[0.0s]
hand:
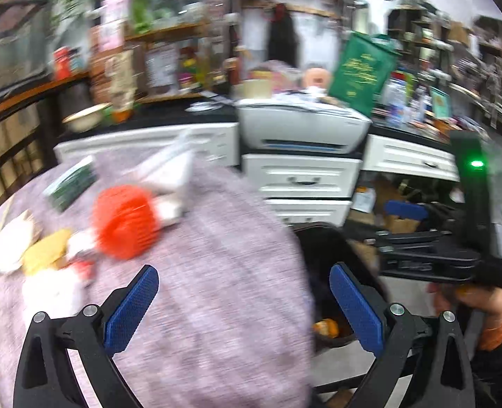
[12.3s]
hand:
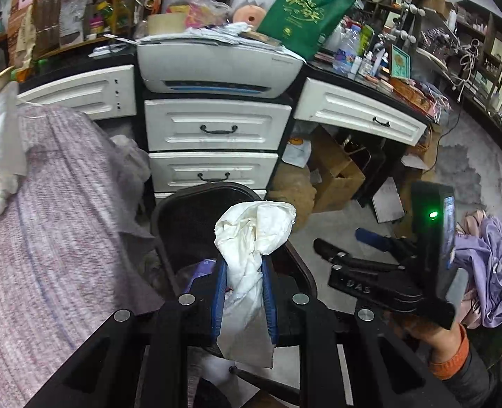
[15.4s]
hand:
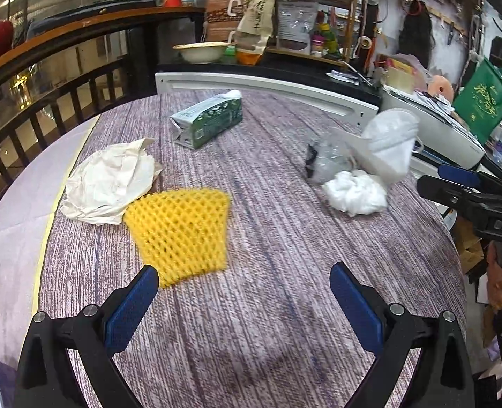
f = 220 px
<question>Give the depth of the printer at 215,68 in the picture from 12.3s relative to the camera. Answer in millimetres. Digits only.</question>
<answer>430</answer>
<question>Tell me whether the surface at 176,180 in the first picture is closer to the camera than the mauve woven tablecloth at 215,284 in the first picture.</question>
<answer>No</answer>
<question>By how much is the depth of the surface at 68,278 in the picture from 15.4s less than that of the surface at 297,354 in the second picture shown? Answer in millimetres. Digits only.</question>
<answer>545</answer>
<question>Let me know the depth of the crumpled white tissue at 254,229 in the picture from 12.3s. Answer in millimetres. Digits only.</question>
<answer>119</answer>
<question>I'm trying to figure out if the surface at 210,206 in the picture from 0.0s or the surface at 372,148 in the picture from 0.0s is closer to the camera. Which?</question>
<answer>surface at 210,206 in the picture from 0.0s</answer>
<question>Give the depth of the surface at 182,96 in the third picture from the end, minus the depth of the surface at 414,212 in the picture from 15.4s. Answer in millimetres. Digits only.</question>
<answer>487</answer>
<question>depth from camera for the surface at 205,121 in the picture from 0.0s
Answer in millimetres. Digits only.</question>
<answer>627</answer>
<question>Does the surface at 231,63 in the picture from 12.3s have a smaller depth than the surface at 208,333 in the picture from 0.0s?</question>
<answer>No</answer>
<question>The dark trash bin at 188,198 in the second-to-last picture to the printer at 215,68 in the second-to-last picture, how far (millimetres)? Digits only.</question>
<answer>313</answer>
